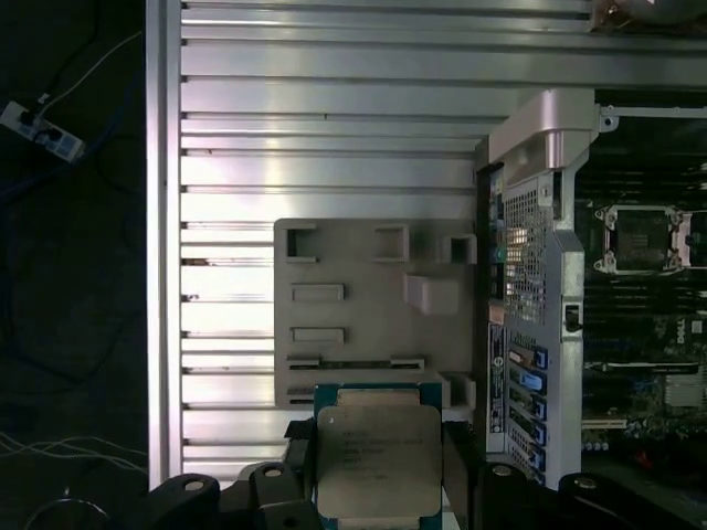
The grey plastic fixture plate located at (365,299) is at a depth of 473 millimetres.
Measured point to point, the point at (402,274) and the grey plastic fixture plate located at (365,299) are 49 millimetres apart.
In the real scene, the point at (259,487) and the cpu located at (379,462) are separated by 54 millimetres, point to point.
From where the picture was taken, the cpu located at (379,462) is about 144 millimetres away.
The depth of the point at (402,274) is 474 millimetres.
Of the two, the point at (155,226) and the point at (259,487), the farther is the point at (155,226).
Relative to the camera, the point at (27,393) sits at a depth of 1250 millimetres.
